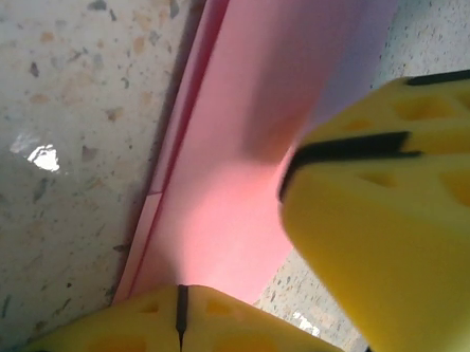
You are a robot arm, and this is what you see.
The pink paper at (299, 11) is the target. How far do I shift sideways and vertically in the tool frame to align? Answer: right: 3 centimetres; up: 6 centimetres
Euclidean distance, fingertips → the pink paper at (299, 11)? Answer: about 7 centimetres
